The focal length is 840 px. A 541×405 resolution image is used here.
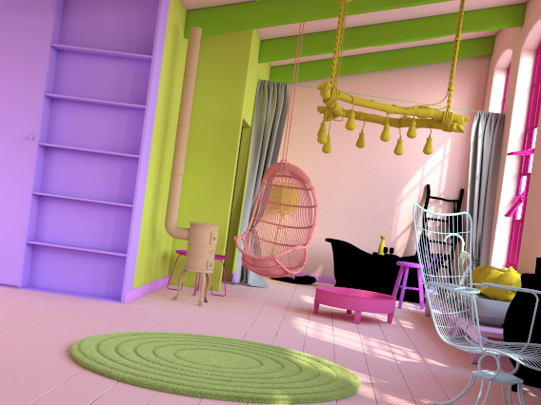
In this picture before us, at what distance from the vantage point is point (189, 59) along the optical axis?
8.69 metres

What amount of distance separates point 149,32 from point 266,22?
58.4 inches

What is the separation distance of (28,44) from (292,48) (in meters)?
4.07

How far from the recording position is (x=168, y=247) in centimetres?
987

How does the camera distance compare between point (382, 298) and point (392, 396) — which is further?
point (382, 298)

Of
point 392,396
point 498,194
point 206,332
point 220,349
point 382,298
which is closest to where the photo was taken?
point 392,396

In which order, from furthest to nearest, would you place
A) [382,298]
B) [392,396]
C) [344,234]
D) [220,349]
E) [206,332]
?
[344,234] > [382,298] > [206,332] > [220,349] > [392,396]

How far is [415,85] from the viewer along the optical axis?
13.2m

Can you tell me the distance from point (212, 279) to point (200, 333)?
3.27 m

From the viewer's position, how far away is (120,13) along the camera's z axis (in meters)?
8.22

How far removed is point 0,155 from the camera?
8.02 meters

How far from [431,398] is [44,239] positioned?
4.40 metres

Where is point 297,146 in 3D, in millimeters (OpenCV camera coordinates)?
(427, -873, 13309)

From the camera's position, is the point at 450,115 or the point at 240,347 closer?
the point at 240,347

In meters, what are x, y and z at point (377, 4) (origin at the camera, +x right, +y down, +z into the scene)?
(1.14, -2.11, 9.04)

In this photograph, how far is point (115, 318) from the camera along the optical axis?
699cm

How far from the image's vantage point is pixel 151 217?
28.7 feet

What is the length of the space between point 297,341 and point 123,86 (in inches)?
120

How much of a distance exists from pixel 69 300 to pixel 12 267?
0.75m

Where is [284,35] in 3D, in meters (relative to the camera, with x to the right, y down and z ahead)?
(0.18, -2.17, 11.06)

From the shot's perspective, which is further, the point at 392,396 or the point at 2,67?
the point at 2,67

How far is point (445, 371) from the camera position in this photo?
21.5ft

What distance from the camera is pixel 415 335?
8.44 meters
